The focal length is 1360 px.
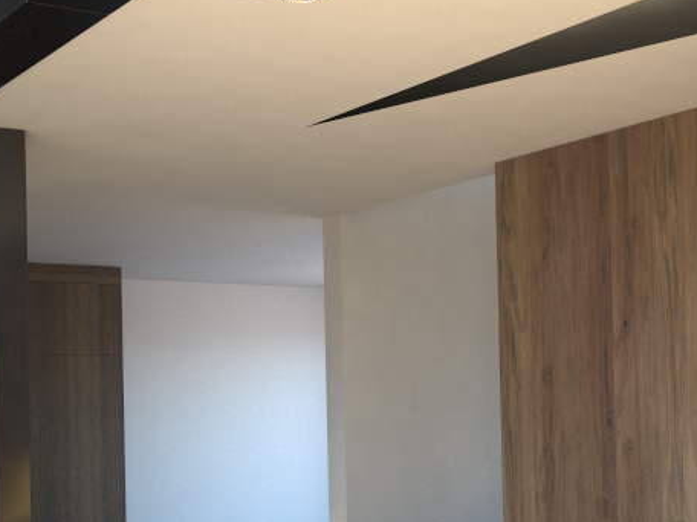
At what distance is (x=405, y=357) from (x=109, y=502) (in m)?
3.67

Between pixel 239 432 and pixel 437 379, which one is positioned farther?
pixel 239 432

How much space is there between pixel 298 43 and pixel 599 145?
2.15m

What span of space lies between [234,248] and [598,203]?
4.63 metres

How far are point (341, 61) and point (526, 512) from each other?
2.85 metres

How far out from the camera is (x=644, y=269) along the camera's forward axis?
252 inches

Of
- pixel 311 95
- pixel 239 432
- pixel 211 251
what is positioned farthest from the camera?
pixel 239 432

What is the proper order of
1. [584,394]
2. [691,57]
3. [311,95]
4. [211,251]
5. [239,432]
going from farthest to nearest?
[239,432] > [211,251] > [584,394] > [311,95] > [691,57]

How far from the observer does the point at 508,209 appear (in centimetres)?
733

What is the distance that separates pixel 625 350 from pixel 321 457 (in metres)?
7.66

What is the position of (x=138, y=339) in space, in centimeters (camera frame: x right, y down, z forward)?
(-197, 75, 1291)

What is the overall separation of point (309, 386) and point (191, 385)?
1.31 meters

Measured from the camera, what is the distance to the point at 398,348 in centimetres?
926

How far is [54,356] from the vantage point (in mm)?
11549

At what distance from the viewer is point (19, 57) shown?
17.2ft

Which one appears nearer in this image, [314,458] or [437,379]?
[437,379]

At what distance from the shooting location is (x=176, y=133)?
6642 mm

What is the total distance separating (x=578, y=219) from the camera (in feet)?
22.4

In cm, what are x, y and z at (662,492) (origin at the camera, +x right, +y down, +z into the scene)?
(147, 108, 621)

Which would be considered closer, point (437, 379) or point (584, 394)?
point (584, 394)

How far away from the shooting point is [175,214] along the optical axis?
910cm

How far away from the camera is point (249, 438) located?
43.9 ft

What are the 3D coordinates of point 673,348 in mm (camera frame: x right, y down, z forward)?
(1509, 405, 6212)
